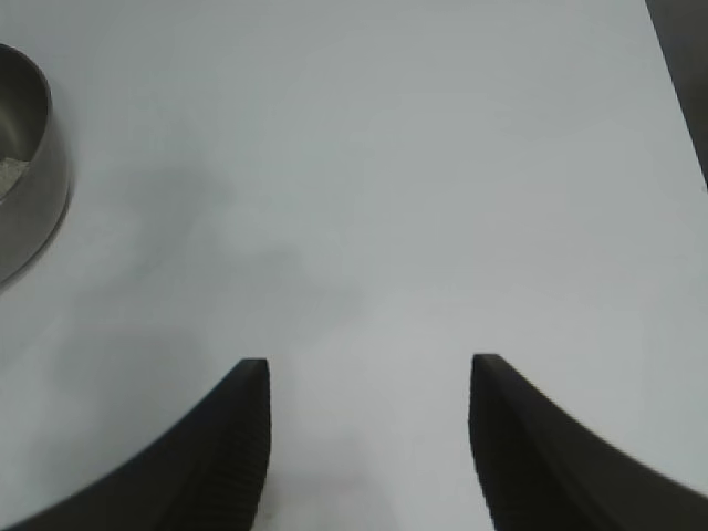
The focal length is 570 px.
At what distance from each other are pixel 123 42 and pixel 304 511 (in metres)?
0.350

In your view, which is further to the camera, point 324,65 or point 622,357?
point 324,65

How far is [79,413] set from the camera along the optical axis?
28.1cm

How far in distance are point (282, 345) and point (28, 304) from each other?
0.141 metres

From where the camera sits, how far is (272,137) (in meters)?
0.377

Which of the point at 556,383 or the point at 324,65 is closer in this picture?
the point at 556,383

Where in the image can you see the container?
(24,166)

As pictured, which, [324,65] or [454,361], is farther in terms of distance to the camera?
[324,65]

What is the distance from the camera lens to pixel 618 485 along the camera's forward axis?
71 mm

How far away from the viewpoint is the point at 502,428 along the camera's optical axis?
9.8 centimetres

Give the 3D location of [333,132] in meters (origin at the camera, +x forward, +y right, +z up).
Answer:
(0.381, -0.016, 0.081)

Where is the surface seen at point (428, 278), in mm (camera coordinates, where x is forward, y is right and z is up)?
(325, 41, -14)

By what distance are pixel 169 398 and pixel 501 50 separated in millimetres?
334

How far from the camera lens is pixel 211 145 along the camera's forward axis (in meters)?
0.372

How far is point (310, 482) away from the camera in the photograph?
26.8 centimetres

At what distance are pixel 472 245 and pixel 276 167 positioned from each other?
13.3 cm

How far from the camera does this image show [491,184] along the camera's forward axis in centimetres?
36.1

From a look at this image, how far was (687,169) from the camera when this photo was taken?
371 mm
